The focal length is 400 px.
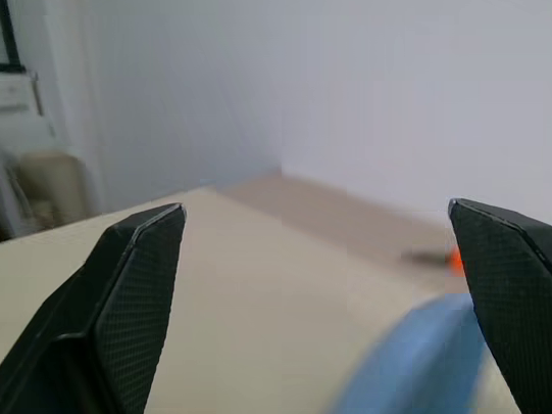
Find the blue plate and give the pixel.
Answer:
[413, 378]

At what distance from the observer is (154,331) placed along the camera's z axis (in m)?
0.081

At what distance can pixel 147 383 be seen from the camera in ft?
0.250

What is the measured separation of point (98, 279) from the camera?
64 mm

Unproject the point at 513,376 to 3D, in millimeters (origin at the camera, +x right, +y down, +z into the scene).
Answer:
(45, 32, 76)

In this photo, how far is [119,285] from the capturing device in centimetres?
6.4

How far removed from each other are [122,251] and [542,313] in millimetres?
71

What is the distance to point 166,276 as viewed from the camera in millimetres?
89

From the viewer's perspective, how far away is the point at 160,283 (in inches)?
3.31

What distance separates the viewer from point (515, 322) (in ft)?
0.242

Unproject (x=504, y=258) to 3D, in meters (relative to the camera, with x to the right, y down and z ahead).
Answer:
(0.044, 0.010, 0.077)

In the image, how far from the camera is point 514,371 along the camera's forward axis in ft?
0.246
